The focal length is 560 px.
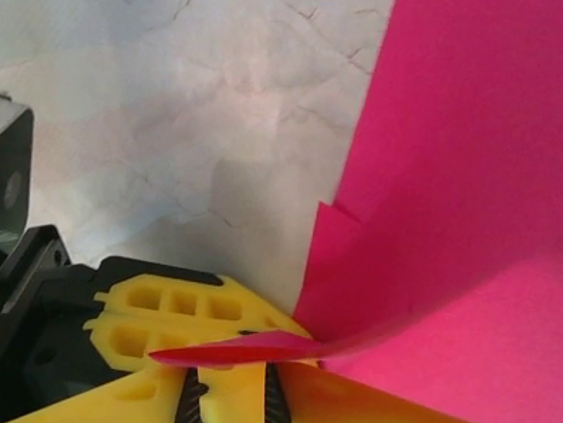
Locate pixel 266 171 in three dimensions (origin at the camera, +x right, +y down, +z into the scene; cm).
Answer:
(-0.5, -1.2, 16.1)

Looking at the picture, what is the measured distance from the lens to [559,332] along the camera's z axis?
0.109 meters

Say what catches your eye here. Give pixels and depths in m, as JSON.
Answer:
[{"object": "paper", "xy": [542, 120], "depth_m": 0.098}]

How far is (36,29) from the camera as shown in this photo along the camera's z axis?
0.250 metres

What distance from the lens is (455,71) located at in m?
0.108

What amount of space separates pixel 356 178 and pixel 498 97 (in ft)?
0.134

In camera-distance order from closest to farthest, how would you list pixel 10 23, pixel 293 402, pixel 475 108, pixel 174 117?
pixel 293 402
pixel 475 108
pixel 174 117
pixel 10 23

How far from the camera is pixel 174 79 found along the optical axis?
17.9cm

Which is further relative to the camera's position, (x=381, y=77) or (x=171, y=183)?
(x=171, y=183)

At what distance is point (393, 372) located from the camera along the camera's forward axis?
0.477 ft

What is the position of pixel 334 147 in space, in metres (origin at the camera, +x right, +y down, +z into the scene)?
(0.013, -0.016, 0.139)

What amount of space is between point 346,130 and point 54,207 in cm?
22.8

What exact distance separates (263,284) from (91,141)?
0.115 m

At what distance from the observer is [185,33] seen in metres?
0.167

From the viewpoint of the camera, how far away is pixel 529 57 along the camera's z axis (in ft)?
0.317

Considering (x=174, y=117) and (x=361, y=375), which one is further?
(x=174, y=117)

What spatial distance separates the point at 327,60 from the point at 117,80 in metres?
0.108

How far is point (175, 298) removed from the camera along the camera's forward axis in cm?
16.9
